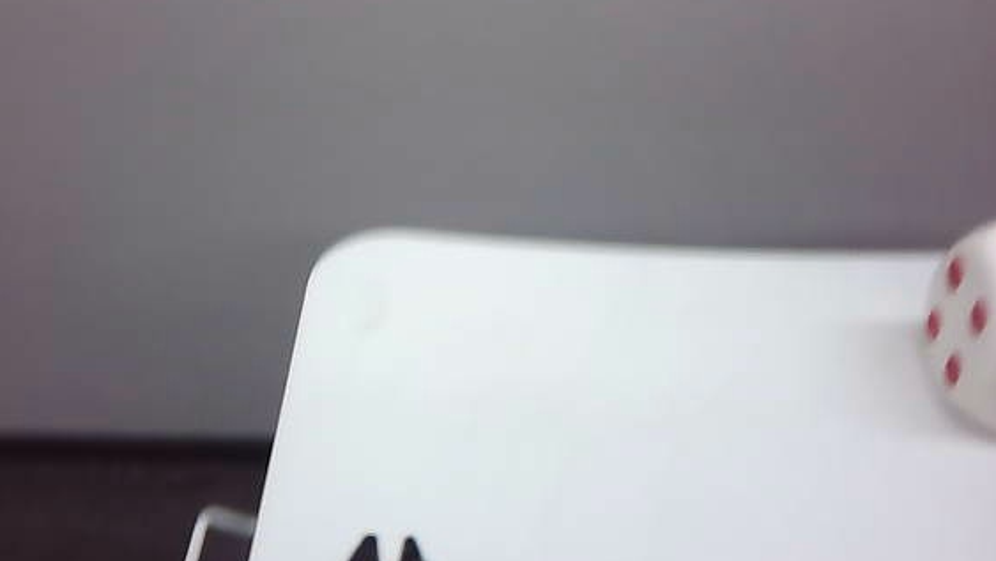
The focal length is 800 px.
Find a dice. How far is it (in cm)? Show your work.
Location: (970, 319)
Opposite edges: (969, 234), (969, 414)
Apparent size = 414 - 234 = 180 px
Actual size ≈ 8.6 cm
Depth = focal length · actual size / apparent size = 800 · 8.6 / 180 = 38.2 cm
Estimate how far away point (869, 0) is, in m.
0.766
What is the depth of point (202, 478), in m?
1.201
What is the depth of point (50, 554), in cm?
110.8
